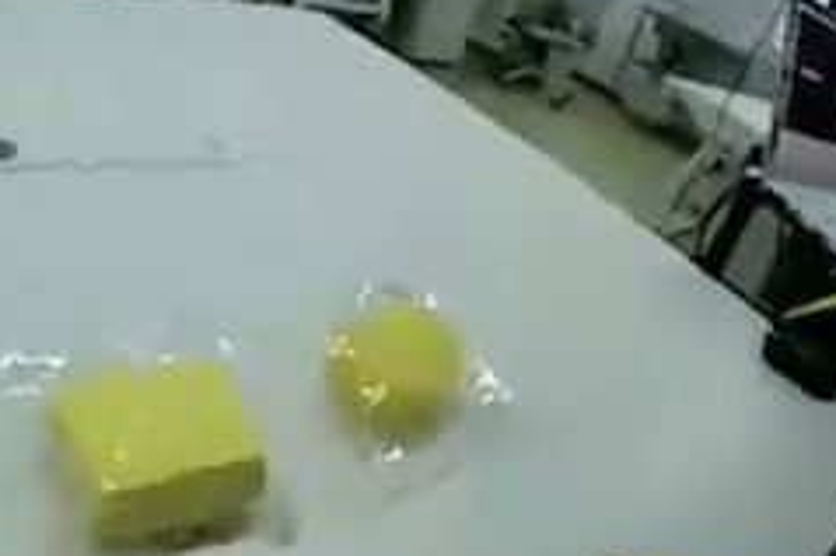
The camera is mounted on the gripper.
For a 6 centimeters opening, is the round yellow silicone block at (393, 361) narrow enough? No.
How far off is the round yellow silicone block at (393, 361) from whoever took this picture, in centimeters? 41.8
